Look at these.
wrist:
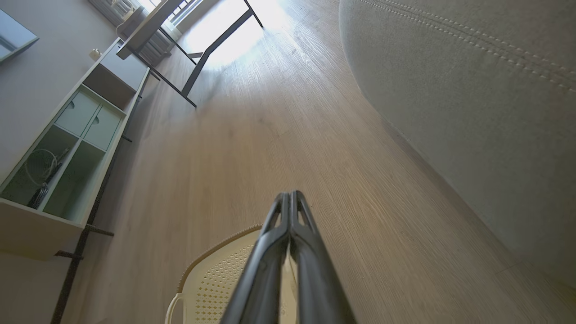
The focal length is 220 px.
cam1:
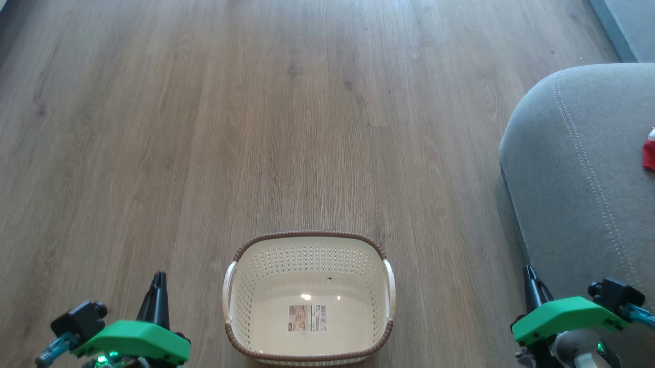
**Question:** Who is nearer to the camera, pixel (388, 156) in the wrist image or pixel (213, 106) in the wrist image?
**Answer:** pixel (388, 156) in the wrist image

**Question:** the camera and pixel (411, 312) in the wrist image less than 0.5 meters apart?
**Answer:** yes

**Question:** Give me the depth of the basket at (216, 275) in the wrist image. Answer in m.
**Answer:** 0.458

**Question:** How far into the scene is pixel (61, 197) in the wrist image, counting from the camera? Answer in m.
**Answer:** 1.272

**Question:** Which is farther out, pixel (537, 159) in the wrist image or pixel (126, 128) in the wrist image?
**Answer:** pixel (126, 128) in the wrist image

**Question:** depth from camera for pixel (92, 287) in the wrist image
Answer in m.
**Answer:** 1.011

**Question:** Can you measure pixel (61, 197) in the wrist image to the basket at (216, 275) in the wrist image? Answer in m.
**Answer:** 1.458

